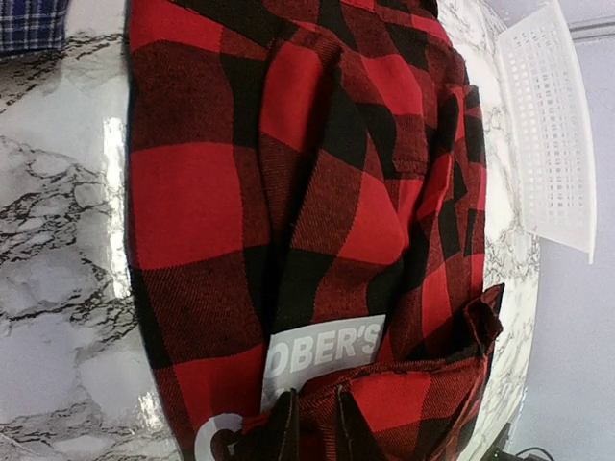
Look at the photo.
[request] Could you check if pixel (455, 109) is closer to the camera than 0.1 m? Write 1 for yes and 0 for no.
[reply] 0
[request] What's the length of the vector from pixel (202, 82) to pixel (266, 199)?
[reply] 0.048 m.
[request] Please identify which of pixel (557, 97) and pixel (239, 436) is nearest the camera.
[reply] Pixel (239, 436).
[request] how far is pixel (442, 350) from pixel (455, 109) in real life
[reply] 0.164 m.
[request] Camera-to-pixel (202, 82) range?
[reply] 0.094 m.
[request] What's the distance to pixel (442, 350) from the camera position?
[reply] 0.197 m.
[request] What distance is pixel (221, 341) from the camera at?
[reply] 0.108 m.
